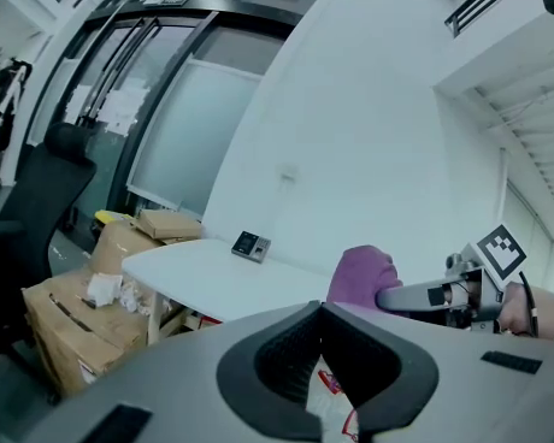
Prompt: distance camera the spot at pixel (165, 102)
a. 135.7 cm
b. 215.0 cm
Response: a

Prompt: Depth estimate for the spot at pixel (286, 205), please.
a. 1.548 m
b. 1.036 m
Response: b

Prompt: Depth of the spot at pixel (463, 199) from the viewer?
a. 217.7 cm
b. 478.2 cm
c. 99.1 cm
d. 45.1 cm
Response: c

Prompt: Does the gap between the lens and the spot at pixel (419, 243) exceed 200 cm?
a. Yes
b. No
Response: b

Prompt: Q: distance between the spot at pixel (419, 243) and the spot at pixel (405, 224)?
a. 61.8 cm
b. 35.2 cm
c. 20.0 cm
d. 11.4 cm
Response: c

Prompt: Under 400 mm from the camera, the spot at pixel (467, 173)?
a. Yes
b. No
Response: b

